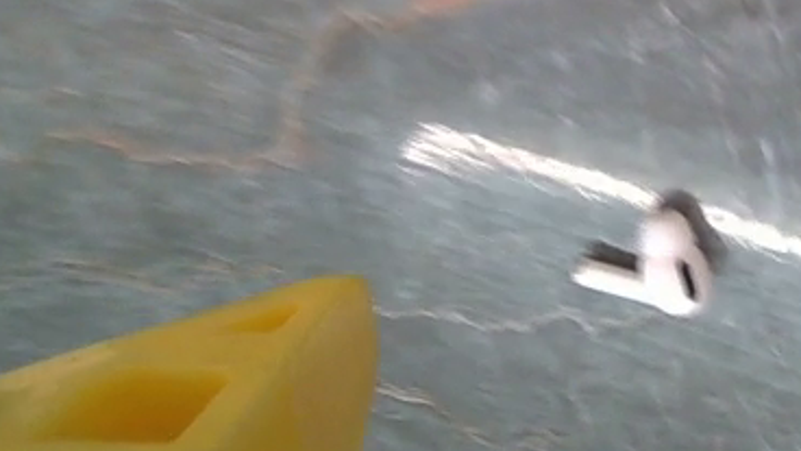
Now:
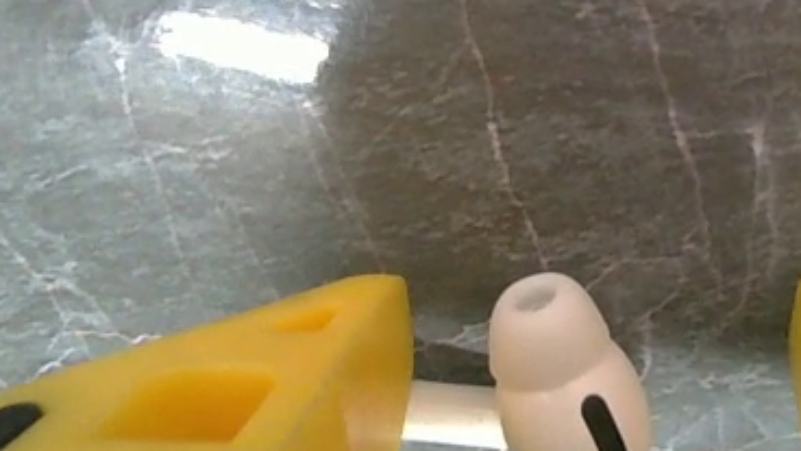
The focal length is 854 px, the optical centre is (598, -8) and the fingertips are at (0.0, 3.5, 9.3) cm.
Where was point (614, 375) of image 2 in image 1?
[696, 256]
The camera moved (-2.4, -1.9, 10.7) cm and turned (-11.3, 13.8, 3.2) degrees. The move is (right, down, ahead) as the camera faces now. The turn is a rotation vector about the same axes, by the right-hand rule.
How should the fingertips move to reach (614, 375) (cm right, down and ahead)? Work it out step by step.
Match in image 1: (696, 256)
Lens distortion: small
Without the rotation = (696, 256) rotated by (11.3, -13.8, -3.2) degrees = (498, 79)
Disparity in y = 79 - 375 = -296 px
Pixels from centre = 79 - (-8) = 87 px
Depth = (focal length × move down - pixels from centre × move ahead) / disparity = (854 × (-1.9) - 87 × 10.7) / (-296) = (-1622.6 - 930.9) / (-296) = -2553.5 / (-296) = 8.6 cm
Right of the camera = (x - centre x) × depth / focal length = (614 - 598) × 8.6 / 854 = 0.2 cm
Down from the camera = (y - centre y) × depth / focal length = (375 - (-8)) × 8.6 / 854 = 3.9 cm
From the fingertips = (right, down, depth) - fingertips = (0.2, 3.9, 8.6) - (0.0, 3.5, 9.3) = (0.2, 0.4, -0.7) cm
Between the fingers? yes
